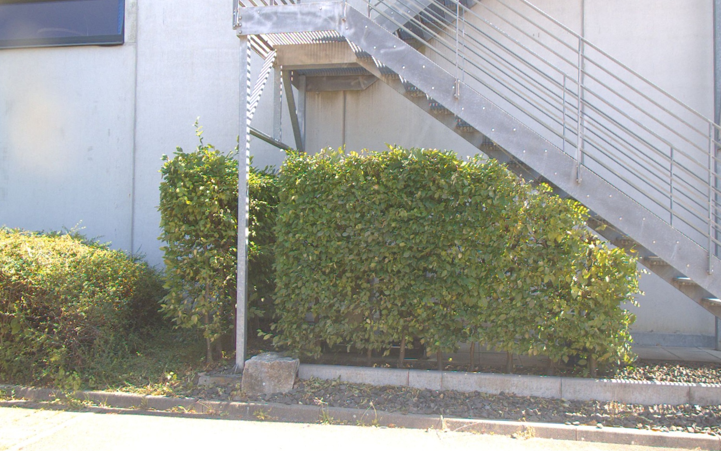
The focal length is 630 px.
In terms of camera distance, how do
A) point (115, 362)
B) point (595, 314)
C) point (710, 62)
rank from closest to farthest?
point (595, 314)
point (115, 362)
point (710, 62)

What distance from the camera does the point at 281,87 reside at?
8063 mm

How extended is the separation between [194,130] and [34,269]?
3.03 meters

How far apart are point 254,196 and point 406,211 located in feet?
5.35

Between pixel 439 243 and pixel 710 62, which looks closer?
pixel 439 243

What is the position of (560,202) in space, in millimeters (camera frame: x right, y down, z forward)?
(1671, -179, 5280)

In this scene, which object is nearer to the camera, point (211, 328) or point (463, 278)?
point (463, 278)

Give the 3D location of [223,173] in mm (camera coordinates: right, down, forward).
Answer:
(-1285, -464, 5955)

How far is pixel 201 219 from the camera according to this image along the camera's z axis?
611 cm

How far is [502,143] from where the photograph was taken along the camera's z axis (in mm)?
5663

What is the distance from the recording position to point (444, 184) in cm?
560

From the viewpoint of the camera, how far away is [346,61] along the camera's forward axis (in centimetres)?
689

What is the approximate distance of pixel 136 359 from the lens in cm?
609

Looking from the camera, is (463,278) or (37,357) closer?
(463,278)

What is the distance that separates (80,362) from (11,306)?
0.81 m

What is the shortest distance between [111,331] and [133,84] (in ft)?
12.4

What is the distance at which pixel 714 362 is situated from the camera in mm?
5927

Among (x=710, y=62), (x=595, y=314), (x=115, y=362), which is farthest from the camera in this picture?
(x=710, y=62)

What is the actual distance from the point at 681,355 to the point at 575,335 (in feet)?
5.66

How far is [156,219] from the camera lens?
8411mm

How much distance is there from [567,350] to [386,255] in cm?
177

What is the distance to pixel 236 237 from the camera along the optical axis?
6018 millimetres

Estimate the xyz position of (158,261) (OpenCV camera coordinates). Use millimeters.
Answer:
(-2666, 452, 8375)
